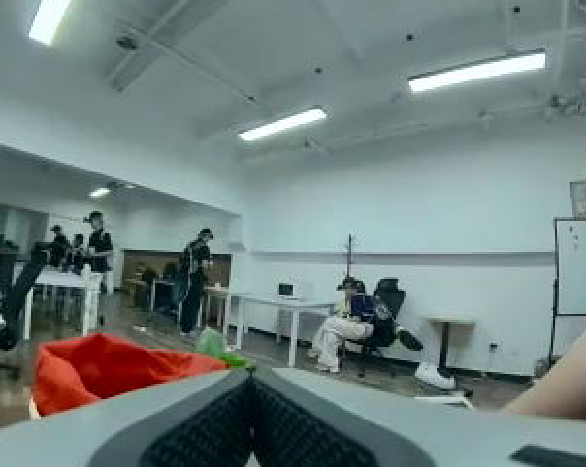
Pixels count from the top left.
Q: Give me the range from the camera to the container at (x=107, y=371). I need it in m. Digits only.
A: 0.27
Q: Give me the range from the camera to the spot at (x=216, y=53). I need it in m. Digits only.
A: 2.94
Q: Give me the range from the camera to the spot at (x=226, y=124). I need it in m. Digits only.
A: 4.13
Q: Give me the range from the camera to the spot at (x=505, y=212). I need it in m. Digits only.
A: 3.18
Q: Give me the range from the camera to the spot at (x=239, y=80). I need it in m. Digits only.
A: 3.42
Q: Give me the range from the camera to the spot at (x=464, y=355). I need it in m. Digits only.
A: 3.16
